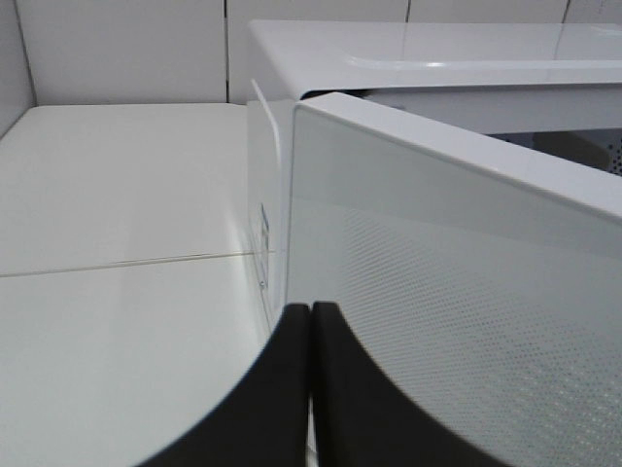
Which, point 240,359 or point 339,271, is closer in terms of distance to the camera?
point 339,271

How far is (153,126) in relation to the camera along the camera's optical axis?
880mm

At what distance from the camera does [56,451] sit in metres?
0.34

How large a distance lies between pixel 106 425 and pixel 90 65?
0.70 m

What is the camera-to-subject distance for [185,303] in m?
0.48

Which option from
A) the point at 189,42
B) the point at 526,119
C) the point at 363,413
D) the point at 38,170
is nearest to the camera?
the point at 363,413

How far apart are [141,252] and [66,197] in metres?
0.18

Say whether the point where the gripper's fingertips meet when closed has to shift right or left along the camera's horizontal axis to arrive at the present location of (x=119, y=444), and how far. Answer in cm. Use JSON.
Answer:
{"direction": "left", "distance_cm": 13.5}

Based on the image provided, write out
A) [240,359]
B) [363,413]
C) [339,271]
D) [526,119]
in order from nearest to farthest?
[363,413] < [339,271] < [526,119] < [240,359]

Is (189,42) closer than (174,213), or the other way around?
(174,213)

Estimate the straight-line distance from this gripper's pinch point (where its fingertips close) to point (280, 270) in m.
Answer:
0.21

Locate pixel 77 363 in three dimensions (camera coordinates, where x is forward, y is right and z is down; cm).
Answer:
(40.7, -19.5, 12.7)

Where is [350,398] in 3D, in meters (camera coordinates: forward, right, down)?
(0.076, 0.007, 0.029)

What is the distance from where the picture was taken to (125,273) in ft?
1.71

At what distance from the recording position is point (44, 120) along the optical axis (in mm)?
891

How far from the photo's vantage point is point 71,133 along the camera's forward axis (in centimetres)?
83.9

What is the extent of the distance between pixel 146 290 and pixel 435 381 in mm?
353

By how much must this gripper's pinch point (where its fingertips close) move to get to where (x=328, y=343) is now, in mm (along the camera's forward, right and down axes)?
(-25, 4, -6)

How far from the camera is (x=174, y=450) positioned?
6.2cm

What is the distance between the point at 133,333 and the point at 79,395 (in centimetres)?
7.3

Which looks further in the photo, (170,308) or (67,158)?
(67,158)

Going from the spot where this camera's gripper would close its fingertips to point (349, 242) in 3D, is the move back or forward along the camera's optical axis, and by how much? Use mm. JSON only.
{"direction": "forward", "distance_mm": 128}

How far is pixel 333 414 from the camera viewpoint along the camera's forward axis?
0.07 metres

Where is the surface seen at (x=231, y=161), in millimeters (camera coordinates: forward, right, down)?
(771, -125, -82)

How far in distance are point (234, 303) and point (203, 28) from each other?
1.868 feet

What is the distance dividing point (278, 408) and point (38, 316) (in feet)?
1.52

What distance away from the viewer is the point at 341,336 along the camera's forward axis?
0.327 feet
